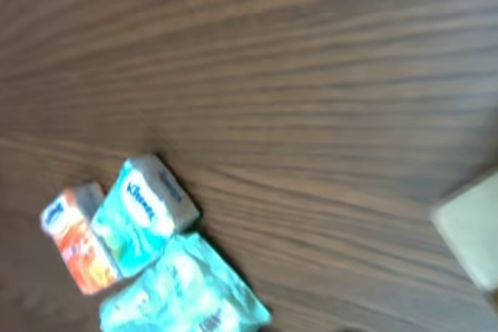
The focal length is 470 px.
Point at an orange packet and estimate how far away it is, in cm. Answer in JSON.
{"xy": [68, 211], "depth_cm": 33.0}
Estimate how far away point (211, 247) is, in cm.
30.2
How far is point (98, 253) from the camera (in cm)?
33.0
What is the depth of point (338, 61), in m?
0.23
